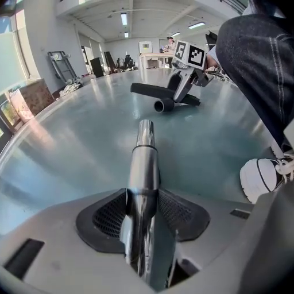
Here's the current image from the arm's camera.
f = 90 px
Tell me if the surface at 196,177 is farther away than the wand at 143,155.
Yes
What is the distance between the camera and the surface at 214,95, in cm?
42.8 centimeters
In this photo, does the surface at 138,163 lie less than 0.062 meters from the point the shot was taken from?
No
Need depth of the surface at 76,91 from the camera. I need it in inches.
34.2 inches
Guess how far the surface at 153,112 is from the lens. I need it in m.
0.280 meters
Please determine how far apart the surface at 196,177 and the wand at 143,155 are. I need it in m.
0.104 meters
